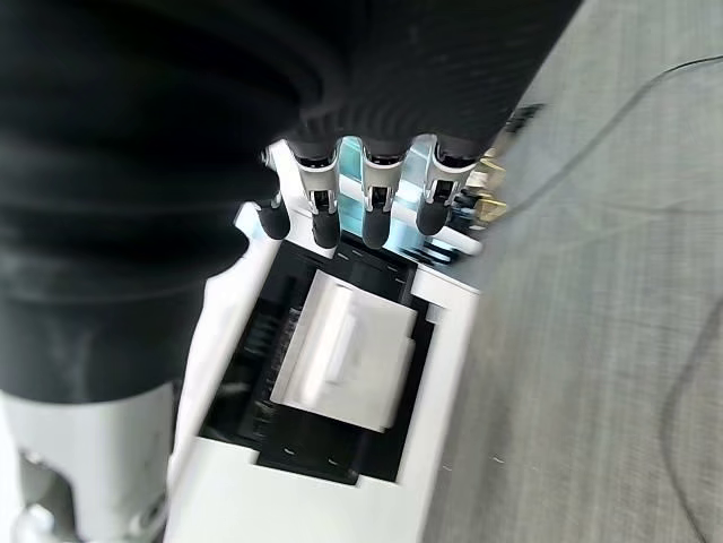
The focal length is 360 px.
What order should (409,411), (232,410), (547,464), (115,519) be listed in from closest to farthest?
1. (115,519)
2. (547,464)
3. (232,410)
4. (409,411)

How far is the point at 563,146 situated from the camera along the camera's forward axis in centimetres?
98.0

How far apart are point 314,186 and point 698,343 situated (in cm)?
73.1

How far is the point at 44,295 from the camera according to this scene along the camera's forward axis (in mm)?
47

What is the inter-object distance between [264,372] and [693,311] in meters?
0.828

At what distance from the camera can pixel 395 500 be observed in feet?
2.990

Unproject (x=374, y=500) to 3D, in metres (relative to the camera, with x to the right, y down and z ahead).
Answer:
(0.073, 0.513, 0.892)

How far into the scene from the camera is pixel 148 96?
0.044 metres

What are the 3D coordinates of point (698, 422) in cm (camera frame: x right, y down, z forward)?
(53.3, 19.2, 53.2)

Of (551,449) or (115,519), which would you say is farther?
(551,449)

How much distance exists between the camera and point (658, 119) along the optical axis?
30.06 inches

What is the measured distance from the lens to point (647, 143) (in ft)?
2.515

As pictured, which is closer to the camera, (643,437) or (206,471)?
(643,437)

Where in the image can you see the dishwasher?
(342, 358)

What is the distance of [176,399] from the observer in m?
0.075

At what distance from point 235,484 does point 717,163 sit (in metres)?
1.140

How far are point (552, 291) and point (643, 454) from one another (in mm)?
371

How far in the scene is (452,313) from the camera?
3.433 feet
